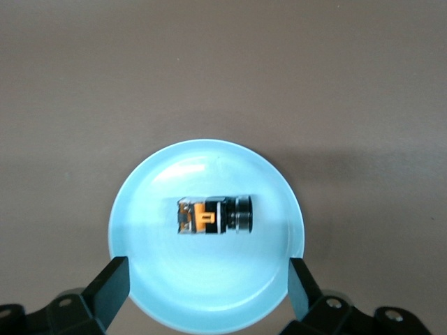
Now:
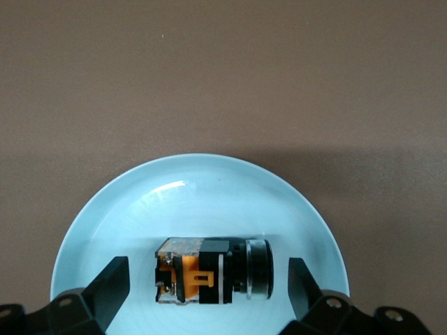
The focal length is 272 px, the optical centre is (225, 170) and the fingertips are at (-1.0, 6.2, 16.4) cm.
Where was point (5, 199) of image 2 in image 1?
[73, 173]
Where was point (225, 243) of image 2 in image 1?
[222, 198]
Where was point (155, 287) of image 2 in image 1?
[177, 224]
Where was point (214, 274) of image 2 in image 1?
[215, 214]
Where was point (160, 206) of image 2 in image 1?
[179, 176]
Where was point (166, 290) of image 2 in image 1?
[184, 226]
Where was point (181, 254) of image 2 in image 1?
[193, 202]
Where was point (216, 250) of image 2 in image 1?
[216, 200]
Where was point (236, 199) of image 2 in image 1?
[230, 170]
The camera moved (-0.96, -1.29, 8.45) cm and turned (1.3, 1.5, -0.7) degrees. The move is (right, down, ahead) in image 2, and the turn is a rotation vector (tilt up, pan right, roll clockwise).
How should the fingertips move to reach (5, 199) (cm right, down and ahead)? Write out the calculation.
In image 1: (73, 173)
Lens distortion: small
With the camera's turn undone = (73, 173) rotated by (-1.3, -1.5, 0.7) degrees = (63, 177)
Disparity in x = 63 - 5 = 58 px
Pixels from centre = 63 - 225 = -162 px
Depth = (focal length × move right - pixels from centre × move ahead) / disparity = (272 × (-0.96) - (-162) × 8.45) / 58 = (-261.12 - (-1368.9)) / 58 = 1107.78 / 58 = 19.1 cm
Right of the camera ≈ -15.7 cm
Down from the camera ≈ 2.1 cm
Offset = (right, down, depth) - fingertips = (-15.7, 2.1, 19.1) - (-1.0, 6.2, 16.4) = (-14.7, -4.1, 2.7) cm
Between the fingers? no
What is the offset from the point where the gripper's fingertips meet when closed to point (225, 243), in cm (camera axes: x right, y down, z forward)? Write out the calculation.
In image 1: (222, 198)
Lens distortion: small
With the camera's turn undone = (222, 198) rotated by (-1.3, -1.5, 0.7) degrees = (214, 204)
Disparity in y = 204 - 243 = -39 px
Pixels from centre = 204 - 170 = 34 px
Depth = (focal length × move down - pixels from centre × move ahead) / disparity = (272 × (-1.29) - 34 × 8.45) / (-39) = (-350.88 - 287.3) / (-39) = -638.18 / (-39) = 16.4 cm
Right of the camera = (x - centre x) × depth / focal length = (225 - 225) × 16.4 / 272 = 0.0 cm
Down from the camera = (y - centre y) × depth / focal length = (243 - 170) × 16.4 / 272 = 4.4 cm
Offset = (right, down, depth) - fingertips = (0.0, 4.4, 16.4) - (-1.0, 6.2, 16.4) = (1.0, -1.8, 0.0) cm
Between the fingers? maybe
